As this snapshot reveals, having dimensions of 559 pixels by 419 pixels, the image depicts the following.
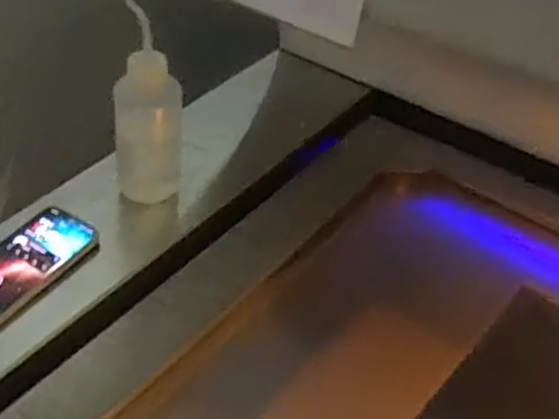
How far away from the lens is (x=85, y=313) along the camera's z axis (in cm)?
69.8

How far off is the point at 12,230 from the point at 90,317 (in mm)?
138

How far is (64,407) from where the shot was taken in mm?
639

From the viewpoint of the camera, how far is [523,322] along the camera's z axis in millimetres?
775

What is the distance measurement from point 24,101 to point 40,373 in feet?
2.877

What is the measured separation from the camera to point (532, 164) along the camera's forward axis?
1.104 metres

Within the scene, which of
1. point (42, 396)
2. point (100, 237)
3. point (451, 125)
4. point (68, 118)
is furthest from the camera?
point (68, 118)

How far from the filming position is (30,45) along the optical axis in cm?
135.0

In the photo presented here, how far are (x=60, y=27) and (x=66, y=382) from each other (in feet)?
3.028

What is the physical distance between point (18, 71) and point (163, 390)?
2.865 ft

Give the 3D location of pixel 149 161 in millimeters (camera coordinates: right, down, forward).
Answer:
(-140, -52, 774)

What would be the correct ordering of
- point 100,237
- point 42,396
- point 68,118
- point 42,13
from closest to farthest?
point 42,396 → point 100,237 → point 42,13 → point 68,118

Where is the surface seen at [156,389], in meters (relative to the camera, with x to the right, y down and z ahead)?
(-0.122, 0.178, 0.707)

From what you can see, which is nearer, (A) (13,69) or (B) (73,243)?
(B) (73,243)

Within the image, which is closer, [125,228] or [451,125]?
[125,228]

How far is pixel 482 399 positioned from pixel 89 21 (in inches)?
41.23

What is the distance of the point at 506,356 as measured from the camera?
0.768m

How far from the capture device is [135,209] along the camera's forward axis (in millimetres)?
854

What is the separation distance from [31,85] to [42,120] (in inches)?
3.32

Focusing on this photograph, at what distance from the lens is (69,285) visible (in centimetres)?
74.7

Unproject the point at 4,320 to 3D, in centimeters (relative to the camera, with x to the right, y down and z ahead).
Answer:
(-26.2, 10.6, 66.5)

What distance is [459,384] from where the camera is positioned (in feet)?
2.537

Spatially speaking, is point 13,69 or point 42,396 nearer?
point 42,396
